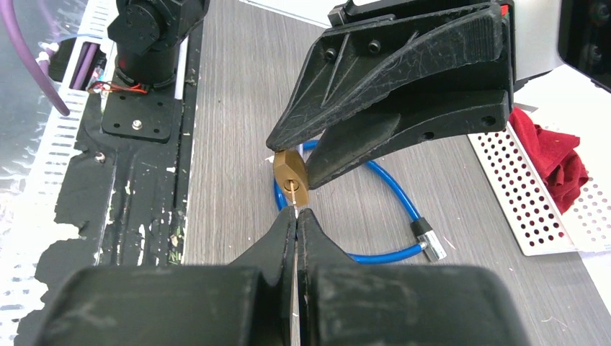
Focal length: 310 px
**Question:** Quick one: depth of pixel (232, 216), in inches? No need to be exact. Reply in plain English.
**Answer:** Maybe 14 inches.

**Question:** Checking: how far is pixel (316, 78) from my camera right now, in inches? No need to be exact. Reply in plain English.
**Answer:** Close to 7 inches.

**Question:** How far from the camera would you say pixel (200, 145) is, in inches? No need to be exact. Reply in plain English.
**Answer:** 15 inches or so.

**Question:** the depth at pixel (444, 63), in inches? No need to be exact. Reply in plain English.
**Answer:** Pixel (444, 63) sits about 6 inches away.

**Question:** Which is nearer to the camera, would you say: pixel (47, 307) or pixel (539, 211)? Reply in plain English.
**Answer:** Pixel (47, 307) is closer to the camera.

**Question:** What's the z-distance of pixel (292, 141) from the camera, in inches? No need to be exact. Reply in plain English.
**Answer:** I'd estimate 7 inches.

